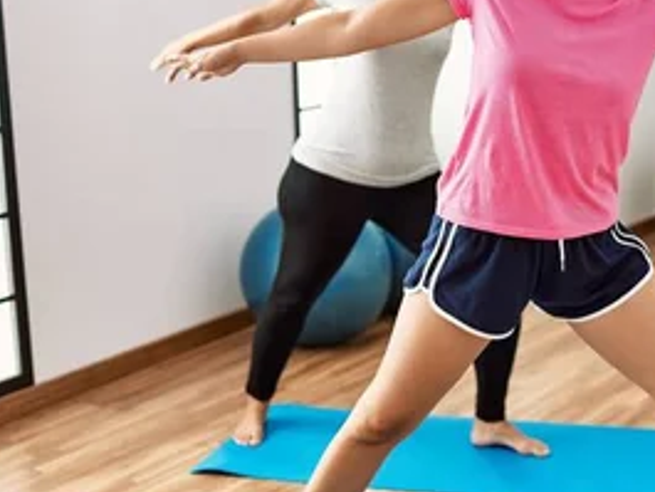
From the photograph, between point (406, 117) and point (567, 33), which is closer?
point (567, 33)

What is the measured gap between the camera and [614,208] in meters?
2.37

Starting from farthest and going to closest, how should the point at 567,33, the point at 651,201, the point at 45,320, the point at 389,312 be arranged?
the point at 651,201 > the point at 389,312 > the point at 45,320 > the point at 567,33

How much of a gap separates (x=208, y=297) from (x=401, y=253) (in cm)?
64

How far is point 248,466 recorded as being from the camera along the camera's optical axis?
3.62 m

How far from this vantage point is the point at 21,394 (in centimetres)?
412

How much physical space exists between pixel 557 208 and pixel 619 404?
6.15ft

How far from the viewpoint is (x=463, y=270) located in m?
2.35

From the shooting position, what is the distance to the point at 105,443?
12.8 feet

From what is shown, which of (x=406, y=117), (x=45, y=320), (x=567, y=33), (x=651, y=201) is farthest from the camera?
(x=651, y=201)

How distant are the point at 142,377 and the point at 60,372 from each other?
303mm

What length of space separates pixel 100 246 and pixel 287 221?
0.92 m

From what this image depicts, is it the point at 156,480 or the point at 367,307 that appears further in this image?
the point at 367,307

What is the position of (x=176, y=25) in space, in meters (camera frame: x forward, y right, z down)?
(4.57, -0.46, -0.67)

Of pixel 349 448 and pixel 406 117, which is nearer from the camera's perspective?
pixel 349 448

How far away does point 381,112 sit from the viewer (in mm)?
3466

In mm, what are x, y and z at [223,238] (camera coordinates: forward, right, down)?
(4903, -337, -24)

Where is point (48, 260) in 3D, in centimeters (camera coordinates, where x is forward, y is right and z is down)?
(419, -77, 4)

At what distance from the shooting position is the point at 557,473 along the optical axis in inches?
137

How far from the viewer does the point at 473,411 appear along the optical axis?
4006 mm

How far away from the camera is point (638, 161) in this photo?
6.46m

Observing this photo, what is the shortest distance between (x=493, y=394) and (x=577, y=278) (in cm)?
139

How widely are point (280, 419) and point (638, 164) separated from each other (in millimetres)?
3023
